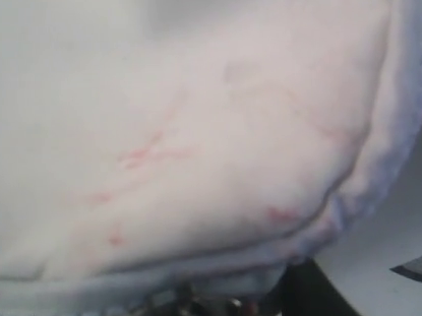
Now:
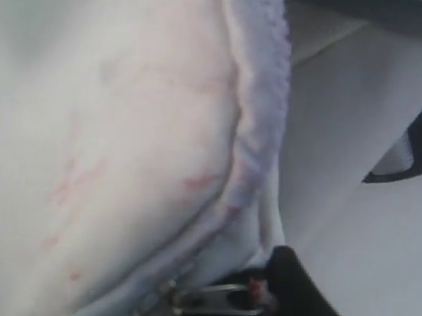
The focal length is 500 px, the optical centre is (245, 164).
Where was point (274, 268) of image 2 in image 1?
on the gripper
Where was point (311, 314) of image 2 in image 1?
on the gripper
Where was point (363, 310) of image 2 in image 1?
out of view
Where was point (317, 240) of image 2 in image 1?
out of view
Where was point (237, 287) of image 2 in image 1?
on the gripper
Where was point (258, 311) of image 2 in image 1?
on the gripper
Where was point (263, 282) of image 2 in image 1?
on the gripper
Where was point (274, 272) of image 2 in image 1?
on the gripper
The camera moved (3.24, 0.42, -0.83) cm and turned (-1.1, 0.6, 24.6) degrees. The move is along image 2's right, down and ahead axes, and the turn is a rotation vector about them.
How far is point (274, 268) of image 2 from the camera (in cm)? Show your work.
Match in image 1: it moves with the camera, so can't triangulate
Depth ≈ 10.4 cm
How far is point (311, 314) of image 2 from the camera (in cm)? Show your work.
Match in image 1: it moves with the camera, so can't triangulate
Depth ≈ 8.6 cm
